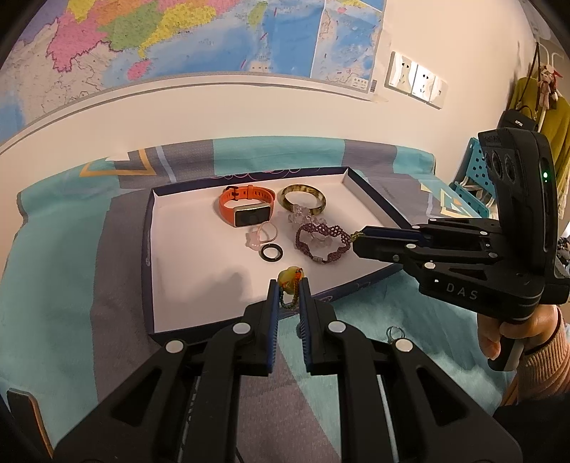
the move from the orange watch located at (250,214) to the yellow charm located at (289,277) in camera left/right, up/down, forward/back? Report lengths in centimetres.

4.2 cm right, 4.4 cm down and 11.0 cm back.

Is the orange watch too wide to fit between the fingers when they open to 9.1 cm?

No.

